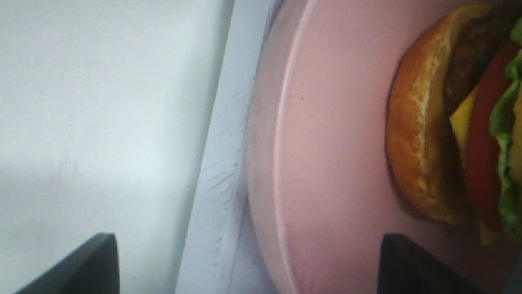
Measured sideways from the fingers, the position of the burger at <427, 126> is eight centimetres right.
Depth-wise, along the approach, the burger at <427, 126> lies in front of the fingers by eight centimetres.
On the wrist cam picture, the burger at <427, 126> is away from where the fingers aim, vertically, by one centimetre up.
